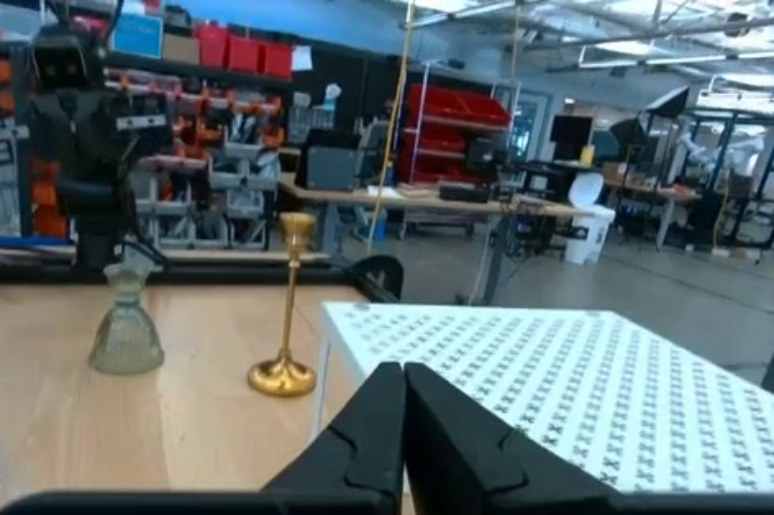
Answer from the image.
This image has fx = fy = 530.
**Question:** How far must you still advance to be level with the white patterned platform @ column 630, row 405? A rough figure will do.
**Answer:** That'd be 12 centimeters.

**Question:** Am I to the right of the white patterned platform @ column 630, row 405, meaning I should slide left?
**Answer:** No

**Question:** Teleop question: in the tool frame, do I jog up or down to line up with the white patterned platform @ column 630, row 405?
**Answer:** It's down in the gripper's frame.

